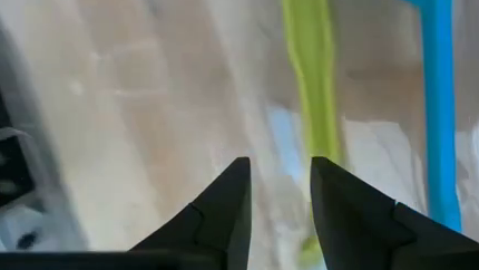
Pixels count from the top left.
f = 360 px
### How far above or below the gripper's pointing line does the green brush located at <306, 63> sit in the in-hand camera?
up: 1.8 cm

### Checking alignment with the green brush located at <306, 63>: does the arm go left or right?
right

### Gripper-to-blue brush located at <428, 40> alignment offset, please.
right: 6.0 cm, then up: 3.2 cm

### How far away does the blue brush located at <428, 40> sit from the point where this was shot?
about 14.7 cm

